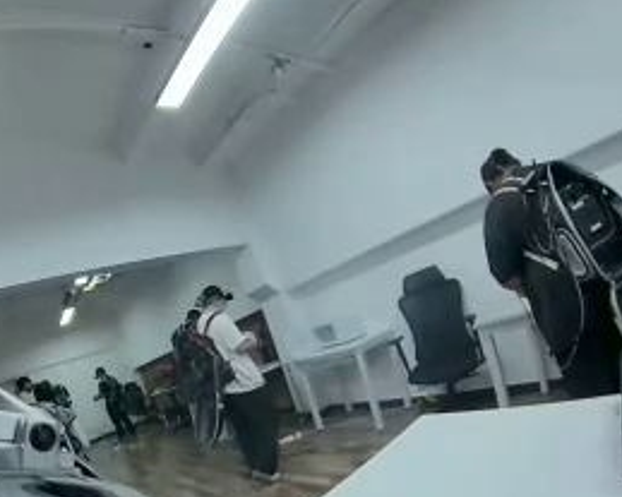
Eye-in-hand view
- Depth ordering question: pixel 404,142 in front of pixel 272,495 relative to the camera?
A: Yes B: No
- B
- Estimate the camera's range to pixel 277,279.
A: 9.12 meters B: 3.97 meters C: 6.02 meters
- B
- If I'm looking through this camera, how far away is pixel 128,217?
A: 3.13 meters B: 1.91 meters
- A
